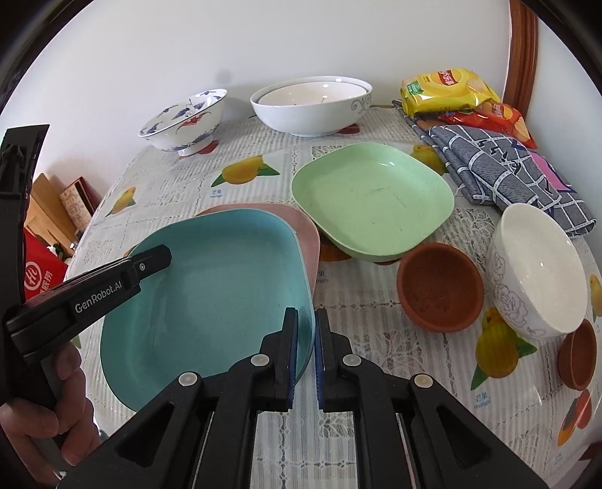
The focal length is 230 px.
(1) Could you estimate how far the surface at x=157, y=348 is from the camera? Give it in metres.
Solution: 0.132
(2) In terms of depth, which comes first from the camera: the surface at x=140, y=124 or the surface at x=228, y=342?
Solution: surface at x=228, y=342
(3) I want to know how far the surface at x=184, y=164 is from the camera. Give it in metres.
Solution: 0.336
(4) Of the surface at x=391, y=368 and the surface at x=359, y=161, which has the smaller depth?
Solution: surface at x=391, y=368
